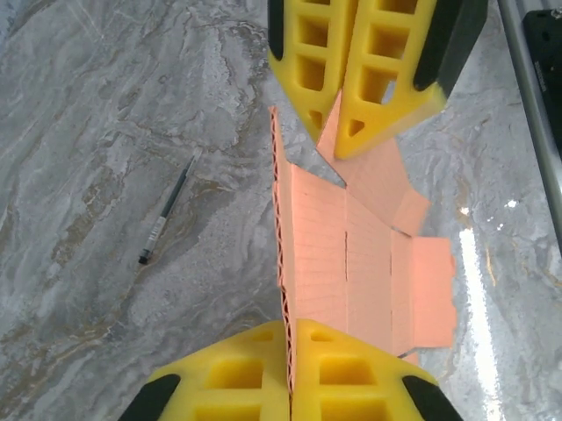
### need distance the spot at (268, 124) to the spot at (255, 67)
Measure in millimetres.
93 millimetres.

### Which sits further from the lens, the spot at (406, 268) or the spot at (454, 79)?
The spot at (406, 268).

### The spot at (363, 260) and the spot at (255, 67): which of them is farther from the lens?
The spot at (255, 67).

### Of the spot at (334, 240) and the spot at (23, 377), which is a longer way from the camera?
The spot at (23, 377).

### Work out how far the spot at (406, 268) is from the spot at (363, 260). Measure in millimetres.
124 millimetres.

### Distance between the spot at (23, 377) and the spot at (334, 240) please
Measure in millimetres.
366 millimetres.

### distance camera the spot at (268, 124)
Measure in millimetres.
410 millimetres.

